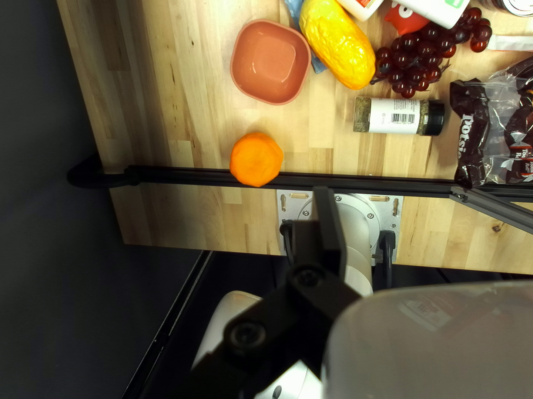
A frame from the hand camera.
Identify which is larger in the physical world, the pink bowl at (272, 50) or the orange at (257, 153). the pink bowl
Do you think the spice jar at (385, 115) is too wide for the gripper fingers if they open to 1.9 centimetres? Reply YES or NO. YES
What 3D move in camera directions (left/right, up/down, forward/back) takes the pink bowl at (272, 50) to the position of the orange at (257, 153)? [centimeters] 2 centimetres left / 12 centimetres down / 3 centimetres forward
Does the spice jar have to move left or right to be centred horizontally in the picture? left
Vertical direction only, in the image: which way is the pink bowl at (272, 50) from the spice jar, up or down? up
